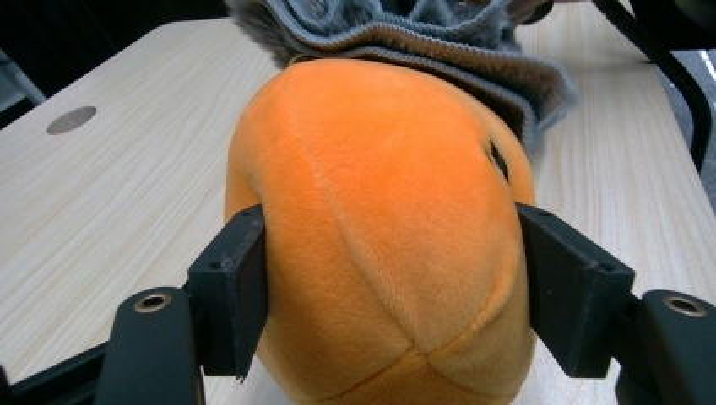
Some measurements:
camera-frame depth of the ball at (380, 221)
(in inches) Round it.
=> Close to 3 in.
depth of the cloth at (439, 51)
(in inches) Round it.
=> Close to 6 in.
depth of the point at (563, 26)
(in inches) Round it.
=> Close to 13 in.
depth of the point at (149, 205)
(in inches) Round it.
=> Close to 10 in.
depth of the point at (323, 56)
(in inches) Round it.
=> Close to 6 in.
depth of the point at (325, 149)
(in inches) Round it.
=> Close to 3 in.
